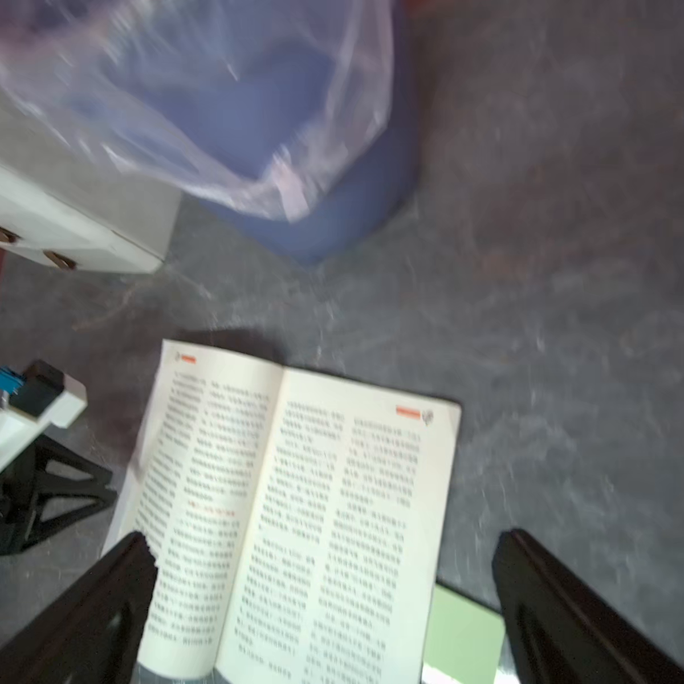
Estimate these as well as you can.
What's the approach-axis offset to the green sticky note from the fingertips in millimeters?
104 millimetres
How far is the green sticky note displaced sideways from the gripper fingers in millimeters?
right 108 millimetres
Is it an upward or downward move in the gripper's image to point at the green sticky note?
down
